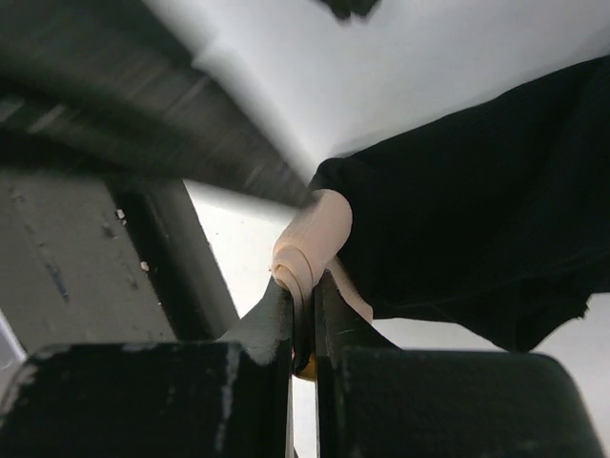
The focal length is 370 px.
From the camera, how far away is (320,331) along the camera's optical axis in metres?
0.085

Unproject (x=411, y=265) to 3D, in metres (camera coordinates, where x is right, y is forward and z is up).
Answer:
(0.045, 0.156, -0.014)

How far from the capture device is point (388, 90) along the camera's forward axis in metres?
0.152

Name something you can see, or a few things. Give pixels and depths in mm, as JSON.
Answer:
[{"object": "coiled beige waistband", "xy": [310, 238], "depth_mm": 136}]

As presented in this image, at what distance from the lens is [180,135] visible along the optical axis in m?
0.069

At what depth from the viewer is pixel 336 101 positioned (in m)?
0.158

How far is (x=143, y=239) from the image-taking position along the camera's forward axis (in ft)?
0.664

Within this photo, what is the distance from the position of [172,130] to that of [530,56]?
0.443ft

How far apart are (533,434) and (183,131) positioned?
2.58 inches

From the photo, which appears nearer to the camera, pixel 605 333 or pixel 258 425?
pixel 258 425

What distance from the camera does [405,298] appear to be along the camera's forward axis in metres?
0.158

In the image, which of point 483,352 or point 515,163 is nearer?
point 483,352

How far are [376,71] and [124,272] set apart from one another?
165 millimetres

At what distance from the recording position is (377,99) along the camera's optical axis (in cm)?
15.4

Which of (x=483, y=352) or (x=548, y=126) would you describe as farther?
(x=548, y=126)

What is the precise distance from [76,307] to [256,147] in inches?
7.88

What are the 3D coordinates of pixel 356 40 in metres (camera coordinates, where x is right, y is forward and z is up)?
(0.022, 0.149, 0.076)

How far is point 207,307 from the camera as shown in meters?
0.211
